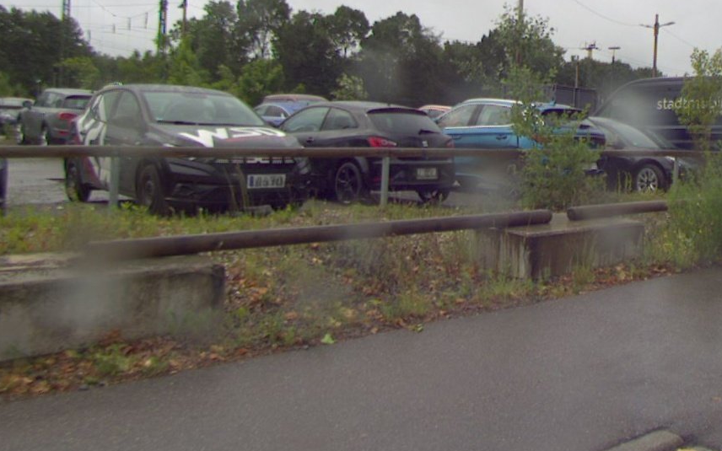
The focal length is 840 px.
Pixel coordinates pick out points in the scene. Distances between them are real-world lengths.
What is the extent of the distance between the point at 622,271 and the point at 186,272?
12.7ft

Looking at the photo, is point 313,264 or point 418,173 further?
point 418,173

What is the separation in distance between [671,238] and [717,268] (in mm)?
825

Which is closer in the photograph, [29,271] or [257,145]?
[29,271]

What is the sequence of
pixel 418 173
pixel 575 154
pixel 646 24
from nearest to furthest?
pixel 575 154 < pixel 418 173 < pixel 646 24

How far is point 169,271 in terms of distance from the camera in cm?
521

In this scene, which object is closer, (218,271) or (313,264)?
(218,271)

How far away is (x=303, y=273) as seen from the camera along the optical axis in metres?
6.46

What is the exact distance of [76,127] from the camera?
1133 cm

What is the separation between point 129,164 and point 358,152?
8.19 feet

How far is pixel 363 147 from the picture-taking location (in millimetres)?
9443

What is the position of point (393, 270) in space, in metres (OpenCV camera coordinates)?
(0.26, 0.33, 6.55)

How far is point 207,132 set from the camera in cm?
936

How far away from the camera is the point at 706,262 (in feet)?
25.0

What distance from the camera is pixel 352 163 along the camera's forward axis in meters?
11.4

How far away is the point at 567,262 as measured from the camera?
23.6 ft

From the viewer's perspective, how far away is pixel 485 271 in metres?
7.06

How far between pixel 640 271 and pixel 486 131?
657cm

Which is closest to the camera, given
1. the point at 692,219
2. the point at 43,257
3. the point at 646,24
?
the point at 43,257

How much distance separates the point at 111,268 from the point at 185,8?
41582mm

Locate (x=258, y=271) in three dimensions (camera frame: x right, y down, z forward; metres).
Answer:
(-0.73, 0.32, 6.50)

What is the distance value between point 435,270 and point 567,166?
4.45 m

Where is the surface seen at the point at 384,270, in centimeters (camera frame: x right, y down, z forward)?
(19, 32, 651)
